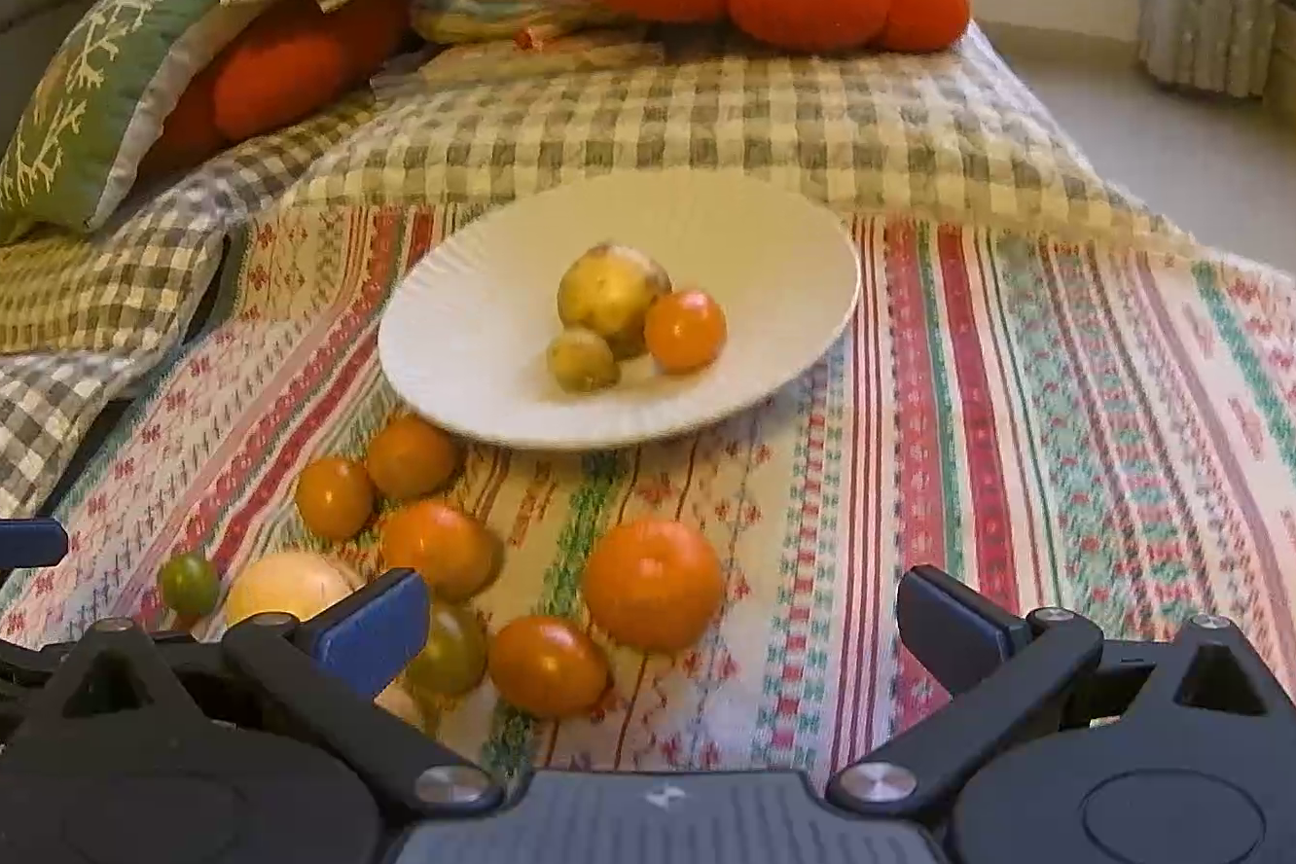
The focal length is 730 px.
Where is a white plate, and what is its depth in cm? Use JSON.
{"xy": [471, 320], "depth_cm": 33.9}
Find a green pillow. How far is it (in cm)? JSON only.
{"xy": [125, 65], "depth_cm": 41.2}
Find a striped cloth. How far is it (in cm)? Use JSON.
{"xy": [1135, 439], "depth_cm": 26.5}
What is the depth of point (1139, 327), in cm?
31.5
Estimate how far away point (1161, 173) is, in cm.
127.0
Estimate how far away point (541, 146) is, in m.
0.419
